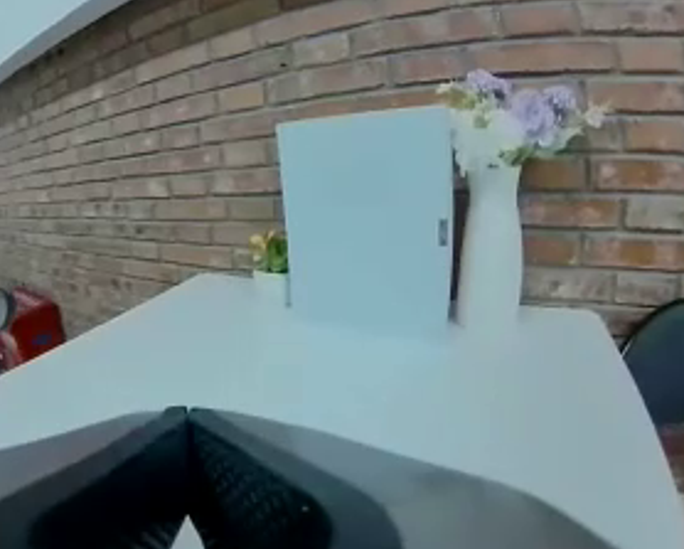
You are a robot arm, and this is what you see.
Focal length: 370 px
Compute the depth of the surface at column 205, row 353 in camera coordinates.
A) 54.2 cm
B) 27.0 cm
A
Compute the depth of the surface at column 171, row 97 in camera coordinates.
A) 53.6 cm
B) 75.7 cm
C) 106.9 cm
B
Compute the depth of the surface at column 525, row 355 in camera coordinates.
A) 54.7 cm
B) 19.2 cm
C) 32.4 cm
A
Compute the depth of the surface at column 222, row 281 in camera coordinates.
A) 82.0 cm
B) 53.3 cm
A
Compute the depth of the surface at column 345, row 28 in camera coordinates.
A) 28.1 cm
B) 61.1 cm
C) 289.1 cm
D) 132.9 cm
B
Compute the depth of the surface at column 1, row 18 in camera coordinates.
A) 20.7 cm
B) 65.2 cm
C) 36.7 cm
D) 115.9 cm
B
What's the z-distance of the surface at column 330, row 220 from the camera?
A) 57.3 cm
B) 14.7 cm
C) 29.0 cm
A
